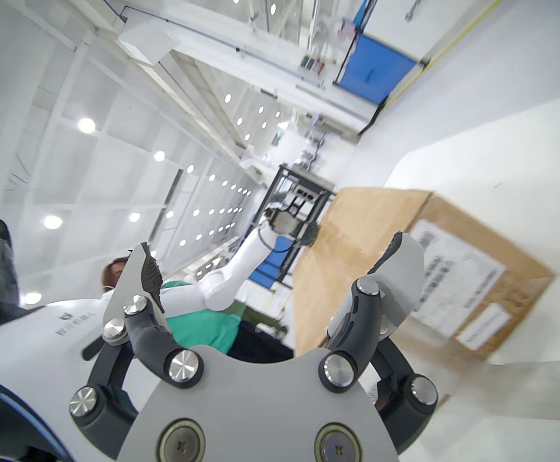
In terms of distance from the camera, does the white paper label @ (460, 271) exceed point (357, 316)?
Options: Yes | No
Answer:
Yes
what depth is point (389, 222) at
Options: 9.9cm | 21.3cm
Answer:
21.3cm
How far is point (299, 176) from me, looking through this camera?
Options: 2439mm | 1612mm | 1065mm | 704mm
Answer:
1612mm
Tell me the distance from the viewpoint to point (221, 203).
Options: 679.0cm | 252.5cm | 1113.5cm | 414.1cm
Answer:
679.0cm
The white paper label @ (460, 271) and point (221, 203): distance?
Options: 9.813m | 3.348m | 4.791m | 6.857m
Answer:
6.857m
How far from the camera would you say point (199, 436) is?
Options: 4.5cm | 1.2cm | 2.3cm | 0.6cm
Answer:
4.5cm
